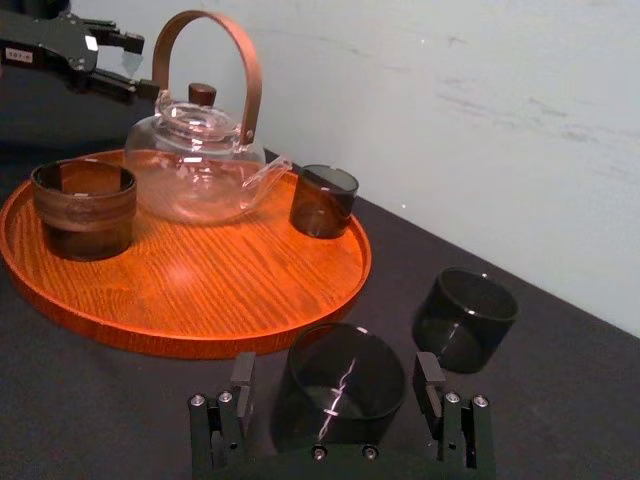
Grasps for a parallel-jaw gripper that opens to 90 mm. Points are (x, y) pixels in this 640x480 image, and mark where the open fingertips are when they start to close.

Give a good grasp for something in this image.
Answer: [[18, 211], [148, 208]]

